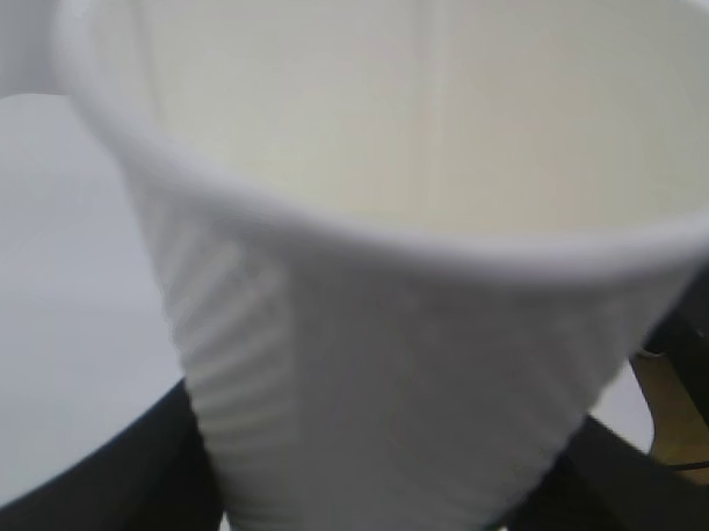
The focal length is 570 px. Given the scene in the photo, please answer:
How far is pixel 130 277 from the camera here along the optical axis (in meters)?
0.380

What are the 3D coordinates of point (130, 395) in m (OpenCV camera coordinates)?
(-0.117, 0.068, 0.303)

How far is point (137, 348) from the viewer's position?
33.0 cm

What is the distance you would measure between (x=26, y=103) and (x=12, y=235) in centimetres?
24.8

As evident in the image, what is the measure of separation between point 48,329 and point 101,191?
15.9 cm

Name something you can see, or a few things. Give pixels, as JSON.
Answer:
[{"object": "paper cup", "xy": [388, 334]}]

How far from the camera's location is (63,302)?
1.175 ft

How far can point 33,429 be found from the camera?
0.283 meters

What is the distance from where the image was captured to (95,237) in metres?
0.413

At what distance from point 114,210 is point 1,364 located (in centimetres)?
15.9

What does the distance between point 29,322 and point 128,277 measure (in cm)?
6.3

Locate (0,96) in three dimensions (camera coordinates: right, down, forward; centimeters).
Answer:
(-32.3, -15.4, 51.9)

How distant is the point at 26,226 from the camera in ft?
1.372

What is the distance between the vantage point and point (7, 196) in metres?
0.449

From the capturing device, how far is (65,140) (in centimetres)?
52.9

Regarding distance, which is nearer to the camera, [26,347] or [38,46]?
[26,347]
